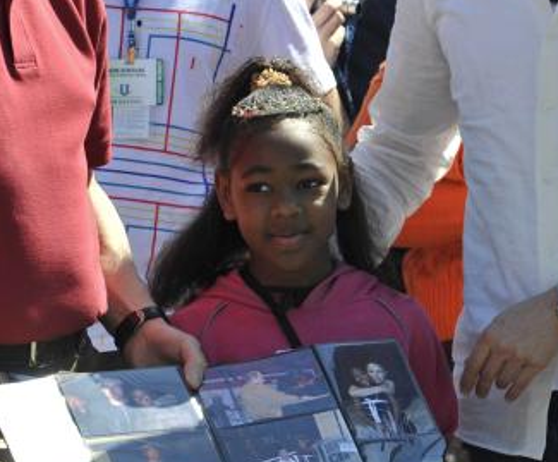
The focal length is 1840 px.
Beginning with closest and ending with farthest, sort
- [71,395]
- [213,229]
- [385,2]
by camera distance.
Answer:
[71,395], [213,229], [385,2]

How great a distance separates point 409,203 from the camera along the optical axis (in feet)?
13.4

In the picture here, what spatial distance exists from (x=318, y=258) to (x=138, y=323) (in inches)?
16.0

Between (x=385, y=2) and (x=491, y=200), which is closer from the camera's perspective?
(x=491, y=200)

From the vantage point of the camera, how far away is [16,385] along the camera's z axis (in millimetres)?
3286

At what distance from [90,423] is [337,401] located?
489 millimetres

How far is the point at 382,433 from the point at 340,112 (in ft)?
4.01

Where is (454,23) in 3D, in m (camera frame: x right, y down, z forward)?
(0.36, -0.42, 3.72)

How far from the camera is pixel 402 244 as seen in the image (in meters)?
4.59

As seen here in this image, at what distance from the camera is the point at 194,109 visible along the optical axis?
180 inches

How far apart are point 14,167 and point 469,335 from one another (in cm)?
100

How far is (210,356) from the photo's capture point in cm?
376

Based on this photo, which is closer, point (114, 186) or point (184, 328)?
point (184, 328)

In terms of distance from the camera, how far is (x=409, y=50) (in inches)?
152

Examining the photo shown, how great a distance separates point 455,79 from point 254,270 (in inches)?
23.1

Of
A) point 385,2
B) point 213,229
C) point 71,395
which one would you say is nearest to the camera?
point 71,395

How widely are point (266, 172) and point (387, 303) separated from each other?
37cm

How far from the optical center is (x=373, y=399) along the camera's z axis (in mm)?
3525

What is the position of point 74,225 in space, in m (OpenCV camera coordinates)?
(-0.39, -0.01, 3.52)

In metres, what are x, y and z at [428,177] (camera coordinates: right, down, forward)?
(0.33, -0.12, 4.07)

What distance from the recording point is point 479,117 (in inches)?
145

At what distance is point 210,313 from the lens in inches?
150

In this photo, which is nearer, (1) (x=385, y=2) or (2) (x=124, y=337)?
(2) (x=124, y=337)
